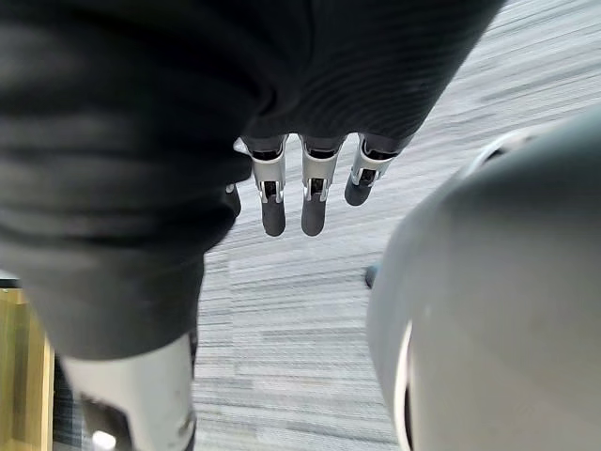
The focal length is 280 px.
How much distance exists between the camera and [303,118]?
6.8cm

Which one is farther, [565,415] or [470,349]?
[470,349]

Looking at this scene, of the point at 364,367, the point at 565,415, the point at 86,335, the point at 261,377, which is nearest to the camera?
the point at 86,335

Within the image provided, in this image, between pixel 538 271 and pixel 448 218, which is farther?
pixel 448 218

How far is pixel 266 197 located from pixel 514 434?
14.2cm

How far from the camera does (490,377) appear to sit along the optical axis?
11.0 centimetres

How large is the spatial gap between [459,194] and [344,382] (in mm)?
504

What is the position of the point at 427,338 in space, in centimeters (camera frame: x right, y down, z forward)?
(6.4, 4.9, 13.4)

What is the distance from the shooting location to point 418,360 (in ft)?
0.456

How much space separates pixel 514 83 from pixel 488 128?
0.088m

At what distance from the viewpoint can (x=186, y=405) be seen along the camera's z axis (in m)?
0.070

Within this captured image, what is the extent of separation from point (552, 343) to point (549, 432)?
32 millimetres

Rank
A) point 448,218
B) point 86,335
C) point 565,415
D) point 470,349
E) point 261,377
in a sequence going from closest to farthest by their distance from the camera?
point 86,335 < point 565,415 < point 470,349 < point 448,218 < point 261,377

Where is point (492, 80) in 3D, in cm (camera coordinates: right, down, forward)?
(35.6, -27.5, 50.7)

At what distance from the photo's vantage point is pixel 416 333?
14.0 centimetres

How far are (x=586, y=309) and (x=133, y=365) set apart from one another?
128 mm

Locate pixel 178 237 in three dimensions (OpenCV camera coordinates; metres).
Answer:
(-0.020, 0.000, 0.049)

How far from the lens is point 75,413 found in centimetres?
84.3

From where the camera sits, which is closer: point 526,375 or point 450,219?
point 526,375

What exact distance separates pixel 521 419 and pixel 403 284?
0.072m

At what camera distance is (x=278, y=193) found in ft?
0.479

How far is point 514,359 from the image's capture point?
10.3 centimetres

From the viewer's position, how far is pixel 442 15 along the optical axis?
0.149ft
